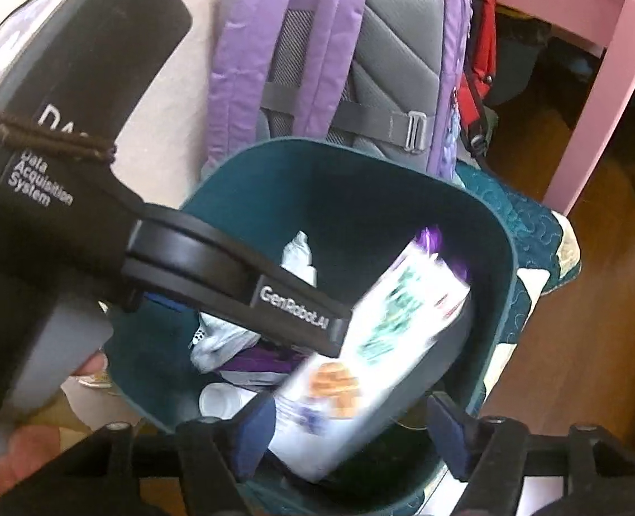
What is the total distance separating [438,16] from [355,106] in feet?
0.445

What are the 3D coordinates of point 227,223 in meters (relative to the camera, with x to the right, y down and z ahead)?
(-0.072, -0.029, 0.327)

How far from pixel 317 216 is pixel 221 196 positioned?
0.308ft

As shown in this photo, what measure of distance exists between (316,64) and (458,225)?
0.239 m

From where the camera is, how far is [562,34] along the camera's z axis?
1.244 m

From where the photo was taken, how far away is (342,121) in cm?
45.1

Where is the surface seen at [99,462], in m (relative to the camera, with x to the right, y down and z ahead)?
(-0.049, 0.042, 0.073)

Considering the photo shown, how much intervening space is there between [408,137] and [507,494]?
16.18 inches

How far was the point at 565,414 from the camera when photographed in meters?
0.760

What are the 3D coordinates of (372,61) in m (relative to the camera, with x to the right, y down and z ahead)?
(0.051, -0.201, 0.388)

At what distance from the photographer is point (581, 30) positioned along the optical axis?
439 millimetres

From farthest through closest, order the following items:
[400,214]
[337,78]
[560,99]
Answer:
1. [560,99]
2. [337,78]
3. [400,214]

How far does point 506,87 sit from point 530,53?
118 millimetres

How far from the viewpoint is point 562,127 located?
1.246m

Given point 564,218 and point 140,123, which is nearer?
point 140,123

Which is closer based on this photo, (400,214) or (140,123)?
(400,214)

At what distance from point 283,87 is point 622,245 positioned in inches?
42.06

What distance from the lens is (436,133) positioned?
425mm

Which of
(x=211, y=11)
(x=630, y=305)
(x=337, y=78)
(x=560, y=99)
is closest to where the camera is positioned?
(x=337, y=78)

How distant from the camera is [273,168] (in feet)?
1.070

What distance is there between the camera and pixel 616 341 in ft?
2.723

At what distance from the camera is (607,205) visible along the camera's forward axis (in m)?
1.054

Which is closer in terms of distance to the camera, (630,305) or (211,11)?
(211,11)
